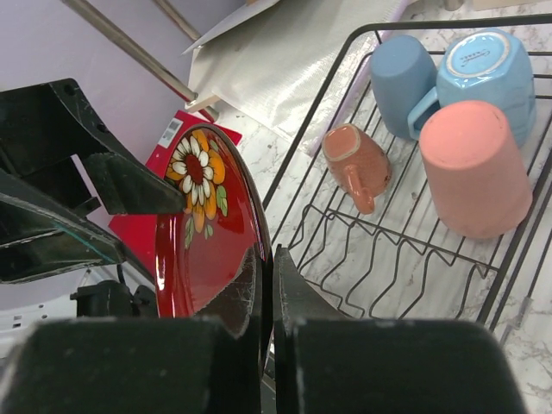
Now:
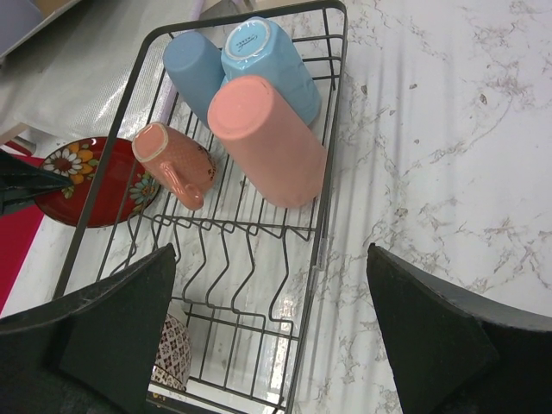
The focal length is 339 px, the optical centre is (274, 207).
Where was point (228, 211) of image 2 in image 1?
[394, 220]
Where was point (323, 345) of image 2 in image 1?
hidden
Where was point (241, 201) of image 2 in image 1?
[412, 214]
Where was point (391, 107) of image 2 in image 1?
out of view
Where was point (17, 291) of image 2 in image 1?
hidden
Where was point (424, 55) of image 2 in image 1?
out of view
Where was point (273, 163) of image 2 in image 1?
[477, 196]
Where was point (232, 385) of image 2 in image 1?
hidden
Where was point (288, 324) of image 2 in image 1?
hidden
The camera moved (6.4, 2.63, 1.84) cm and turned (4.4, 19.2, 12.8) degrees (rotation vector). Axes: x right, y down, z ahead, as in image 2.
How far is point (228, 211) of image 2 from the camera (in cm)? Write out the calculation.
In image 1: (394, 220)
Lens distortion: small
With the camera's turn undone = (394, 220) rotated by (-4.4, -19.2, -12.8) degrees = (279, 231)
Parallax in x = 279 - 228 = 51 px
Pixels from centre = 279 - 274 = 5 px
Depth = (focal length · move right - pixels from centre · move ahead) / parallax = (339 · 6.4 - 5 · 1.84) / 51 = (2169.6 - 9.2) / 51 = 2160.4 / 51 = 42.4 cm
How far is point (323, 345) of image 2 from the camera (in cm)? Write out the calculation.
In image 1: hidden, so can't triangulate
Depth ≈ 33.4 cm
